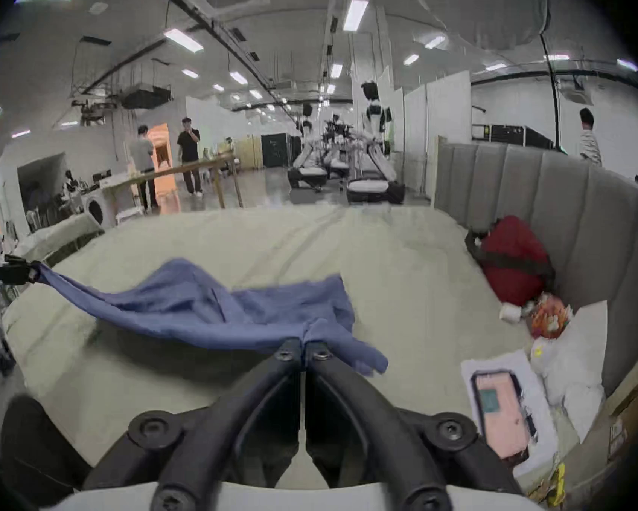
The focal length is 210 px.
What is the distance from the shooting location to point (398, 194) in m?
2.338

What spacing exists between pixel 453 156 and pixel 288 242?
0.805 m

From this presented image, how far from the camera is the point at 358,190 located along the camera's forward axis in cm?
236.3

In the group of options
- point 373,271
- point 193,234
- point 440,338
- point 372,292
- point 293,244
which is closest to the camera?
point 440,338

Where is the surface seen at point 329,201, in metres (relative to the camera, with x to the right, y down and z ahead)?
(0.149, -0.763, 2.960)

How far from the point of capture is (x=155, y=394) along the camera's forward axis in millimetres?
212

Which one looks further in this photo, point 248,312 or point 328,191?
point 328,191

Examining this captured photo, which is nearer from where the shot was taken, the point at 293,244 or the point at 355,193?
the point at 293,244

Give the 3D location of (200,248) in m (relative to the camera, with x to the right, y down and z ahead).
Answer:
(-0.408, -0.024, 0.662)

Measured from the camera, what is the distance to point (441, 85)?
1935mm

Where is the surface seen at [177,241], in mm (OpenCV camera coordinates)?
(-555, -54, 720)

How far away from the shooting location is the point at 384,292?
447mm

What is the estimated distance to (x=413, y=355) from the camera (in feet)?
0.995

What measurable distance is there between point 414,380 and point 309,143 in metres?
3.876

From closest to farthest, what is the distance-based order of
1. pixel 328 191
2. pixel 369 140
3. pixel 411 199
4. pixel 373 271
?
pixel 373 271
pixel 369 140
pixel 411 199
pixel 328 191

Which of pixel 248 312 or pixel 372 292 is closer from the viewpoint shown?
pixel 248 312

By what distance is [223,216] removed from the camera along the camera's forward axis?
975 mm

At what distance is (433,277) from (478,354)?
238mm

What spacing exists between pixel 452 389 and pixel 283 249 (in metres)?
0.548

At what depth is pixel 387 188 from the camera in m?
2.300

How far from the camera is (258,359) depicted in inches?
11.63

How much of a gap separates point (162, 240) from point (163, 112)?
25.029 ft

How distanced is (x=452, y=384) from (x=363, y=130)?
97.88 inches
